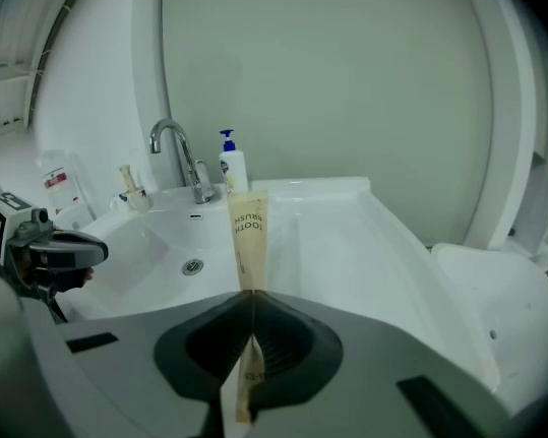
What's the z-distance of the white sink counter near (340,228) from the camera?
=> 310 mm
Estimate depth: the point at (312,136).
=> 508 mm
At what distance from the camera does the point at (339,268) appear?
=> 221 mm
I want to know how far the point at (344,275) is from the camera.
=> 208 mm
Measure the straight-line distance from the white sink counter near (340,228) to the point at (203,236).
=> 381 mm
